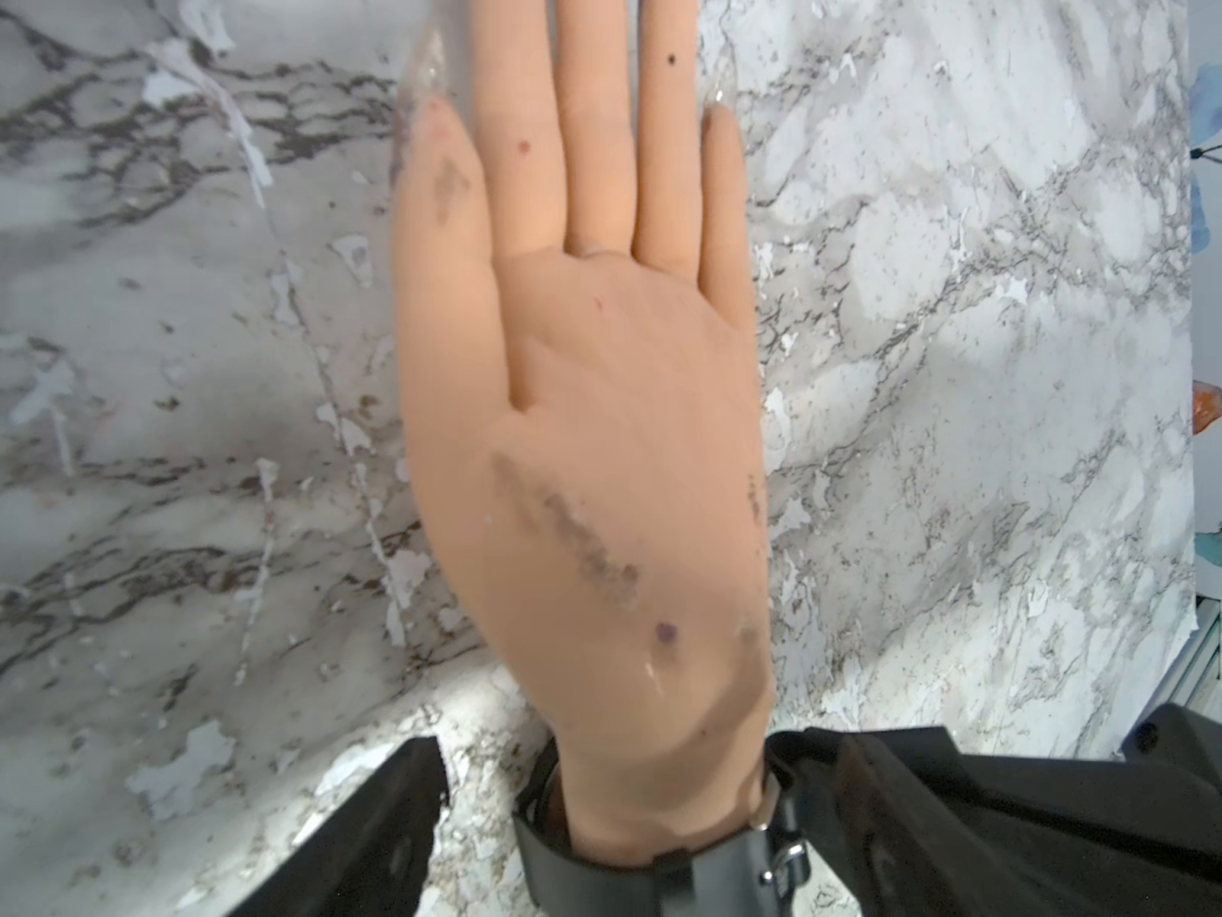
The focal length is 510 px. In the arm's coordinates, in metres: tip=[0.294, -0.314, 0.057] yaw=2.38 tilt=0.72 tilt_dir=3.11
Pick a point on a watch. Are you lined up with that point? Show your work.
Watch: pixel (609, 877)
Spot straight below the gripper: (635, 758)
Error right in the image ≈ -0.002 m
Error up in the image ≈ -0.024 m
Image right, in the arm's axes = (cos(yaw), sin(yaw)) = (cos(2.38), sin(2.38)) = (-0.724, 0.690)
Image up, in the arm's axes = (-sin(yaw), cos(yaw)) = (-0.690, -0.724)
Move = error right · image right + error up · image up = -0.002 · (-0.724, 0.690) + (-0.024) · (-0.690, -0.724) = (0.018, 0.016) m
New position = tip + move = (0.294, -0.314) + (0.018, 0.016) = (0.312, -0.298) m
Distance to move = √(0.018² + 0.016²) = 0.024 m
Lined up (within 0.02 m)? 0.024 ≥ 0.02, so no
